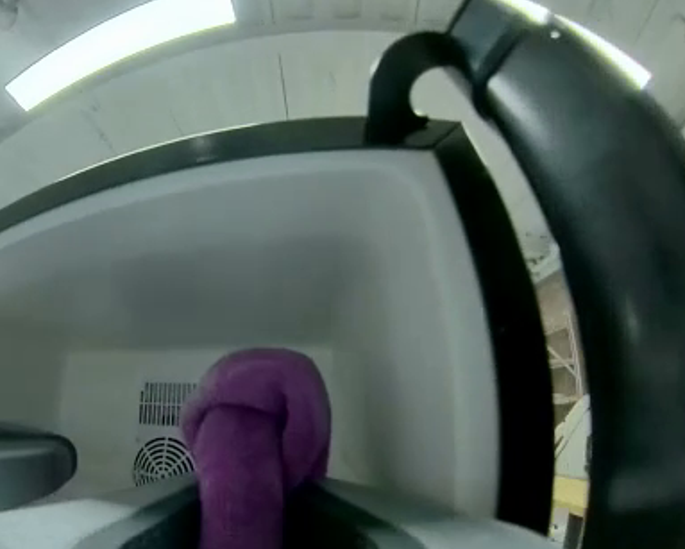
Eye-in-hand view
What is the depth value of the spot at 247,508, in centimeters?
5.4 centimeters
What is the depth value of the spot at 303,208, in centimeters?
9.7 centimeters
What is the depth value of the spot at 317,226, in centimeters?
10.5 centimeters
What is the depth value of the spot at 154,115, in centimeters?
141.9 centimeters
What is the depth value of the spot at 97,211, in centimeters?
7.8 centimeters
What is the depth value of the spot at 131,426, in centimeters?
19.7 centimeters
